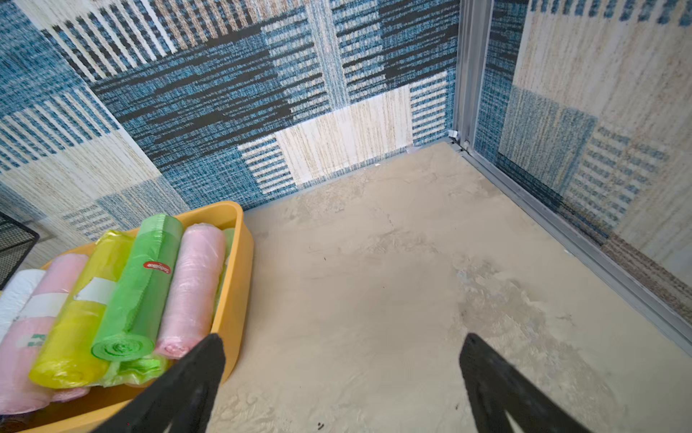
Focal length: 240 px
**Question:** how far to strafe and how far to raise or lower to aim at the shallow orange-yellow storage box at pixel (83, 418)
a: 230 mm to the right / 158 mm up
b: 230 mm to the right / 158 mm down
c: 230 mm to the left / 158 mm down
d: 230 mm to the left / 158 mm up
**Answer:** c

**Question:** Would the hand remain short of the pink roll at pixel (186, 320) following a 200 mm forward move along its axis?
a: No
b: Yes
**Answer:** a

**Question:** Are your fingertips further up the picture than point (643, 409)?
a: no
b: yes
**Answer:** b

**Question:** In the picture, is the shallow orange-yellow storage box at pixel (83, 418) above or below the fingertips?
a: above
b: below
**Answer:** b

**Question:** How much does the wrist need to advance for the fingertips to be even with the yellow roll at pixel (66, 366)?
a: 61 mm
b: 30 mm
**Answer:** a

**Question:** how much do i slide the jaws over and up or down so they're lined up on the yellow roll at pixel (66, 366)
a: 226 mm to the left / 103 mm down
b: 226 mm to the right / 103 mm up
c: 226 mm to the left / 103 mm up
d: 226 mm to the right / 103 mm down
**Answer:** a

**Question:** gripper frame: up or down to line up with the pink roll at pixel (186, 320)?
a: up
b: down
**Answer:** b

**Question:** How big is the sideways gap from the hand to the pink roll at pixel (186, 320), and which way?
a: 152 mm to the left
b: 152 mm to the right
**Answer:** a

